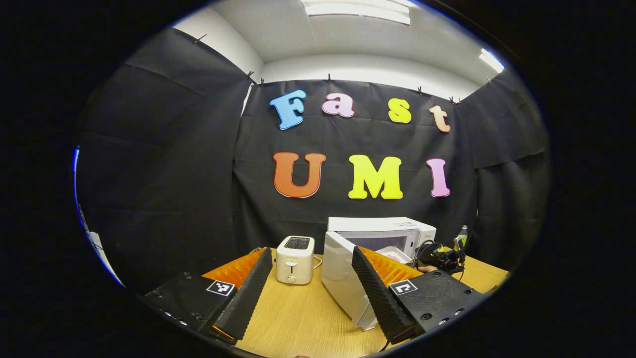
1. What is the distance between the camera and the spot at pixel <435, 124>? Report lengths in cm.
80.1 cm
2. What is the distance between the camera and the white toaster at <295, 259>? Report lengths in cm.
43.7 cm
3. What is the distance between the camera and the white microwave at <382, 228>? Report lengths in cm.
49.4 cm
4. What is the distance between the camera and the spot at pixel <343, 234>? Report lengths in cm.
47.7 cm
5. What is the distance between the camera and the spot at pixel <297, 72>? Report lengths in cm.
96.8 cm
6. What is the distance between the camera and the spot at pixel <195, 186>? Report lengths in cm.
60.8 cm
